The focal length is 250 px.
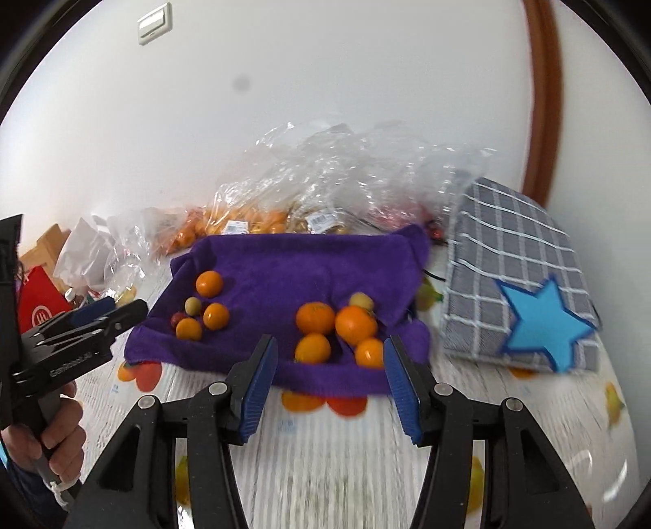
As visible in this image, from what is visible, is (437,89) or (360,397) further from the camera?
(437,89)

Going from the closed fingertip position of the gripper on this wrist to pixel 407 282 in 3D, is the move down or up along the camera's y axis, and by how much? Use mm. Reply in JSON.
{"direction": "up", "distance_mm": 30}

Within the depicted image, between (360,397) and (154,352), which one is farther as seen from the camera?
(154,352)

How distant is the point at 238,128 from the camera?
0.41 m

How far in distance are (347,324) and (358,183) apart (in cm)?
25.4

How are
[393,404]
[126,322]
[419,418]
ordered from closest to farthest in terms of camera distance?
[419,418] → [126,322] → [393,404]

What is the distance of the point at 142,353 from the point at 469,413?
1.166 feet

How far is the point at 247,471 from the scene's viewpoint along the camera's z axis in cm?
16.6

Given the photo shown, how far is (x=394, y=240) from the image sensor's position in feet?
1.12

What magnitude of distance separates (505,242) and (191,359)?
0.44 m

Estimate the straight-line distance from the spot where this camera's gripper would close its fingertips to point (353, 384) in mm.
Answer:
100

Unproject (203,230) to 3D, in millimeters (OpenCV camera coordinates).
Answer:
(-259, -93, 459)

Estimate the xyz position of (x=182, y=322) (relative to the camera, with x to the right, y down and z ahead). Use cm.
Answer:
(-18.1, 5.6, 26.3)

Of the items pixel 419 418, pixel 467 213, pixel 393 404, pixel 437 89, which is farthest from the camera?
pixel 437 89

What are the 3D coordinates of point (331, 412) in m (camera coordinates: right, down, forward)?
(0.001, 0.127, 0.210)

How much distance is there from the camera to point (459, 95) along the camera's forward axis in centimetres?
34.9

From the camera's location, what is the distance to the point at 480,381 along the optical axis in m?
0.21

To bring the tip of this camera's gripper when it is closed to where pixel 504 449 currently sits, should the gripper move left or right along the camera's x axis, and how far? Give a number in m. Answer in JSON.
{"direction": "right", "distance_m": 0.050}

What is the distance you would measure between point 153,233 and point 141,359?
0.814ft

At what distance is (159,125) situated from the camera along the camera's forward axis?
1.254ft

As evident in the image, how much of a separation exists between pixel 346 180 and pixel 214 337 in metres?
0.31

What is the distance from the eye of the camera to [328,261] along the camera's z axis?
0.36m

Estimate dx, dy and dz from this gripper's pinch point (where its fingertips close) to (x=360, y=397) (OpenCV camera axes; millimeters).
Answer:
(28, 79, 89)

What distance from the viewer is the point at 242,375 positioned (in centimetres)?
8.2

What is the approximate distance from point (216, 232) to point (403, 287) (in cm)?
35.4

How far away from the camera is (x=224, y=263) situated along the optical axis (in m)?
0.39

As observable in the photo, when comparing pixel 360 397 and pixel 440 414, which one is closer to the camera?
pixel 440 414
